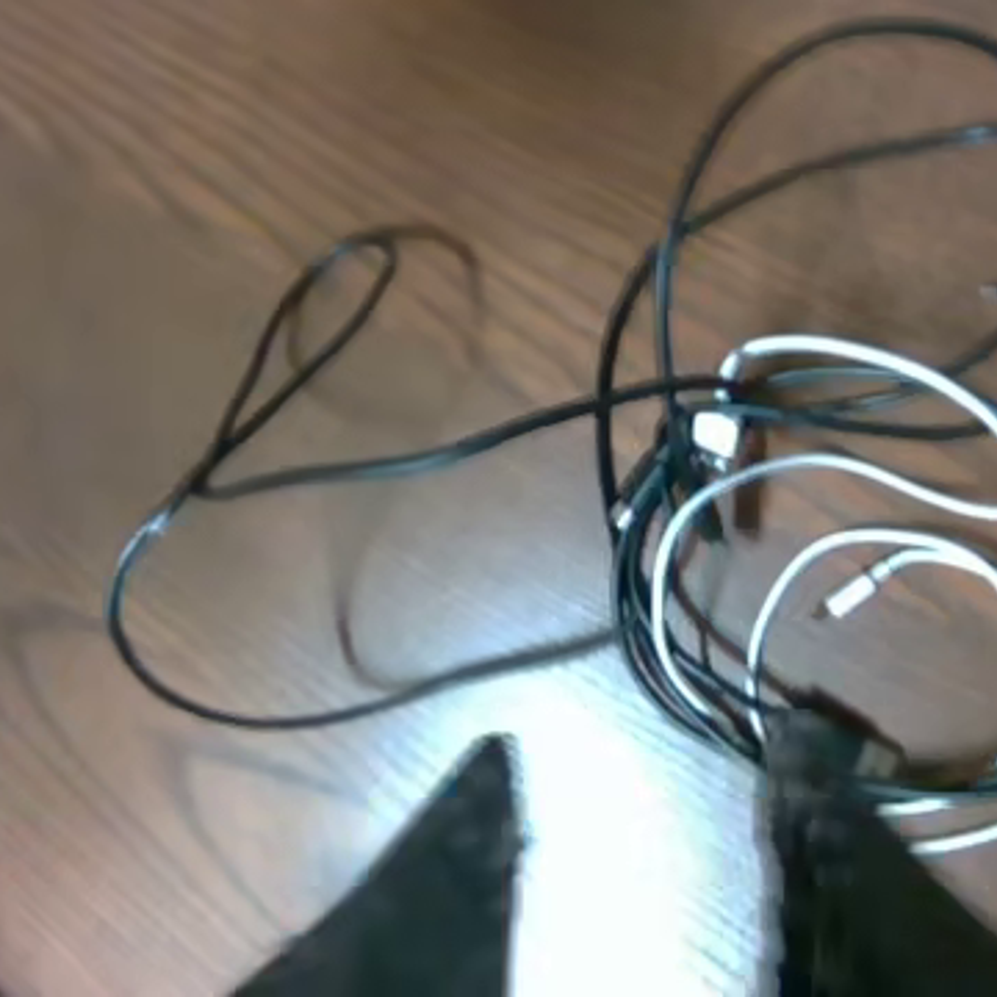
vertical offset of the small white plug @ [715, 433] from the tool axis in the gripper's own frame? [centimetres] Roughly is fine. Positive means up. -4
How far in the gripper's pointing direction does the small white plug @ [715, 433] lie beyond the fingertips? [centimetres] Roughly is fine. 23
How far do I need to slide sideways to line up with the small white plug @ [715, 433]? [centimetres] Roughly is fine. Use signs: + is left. -3
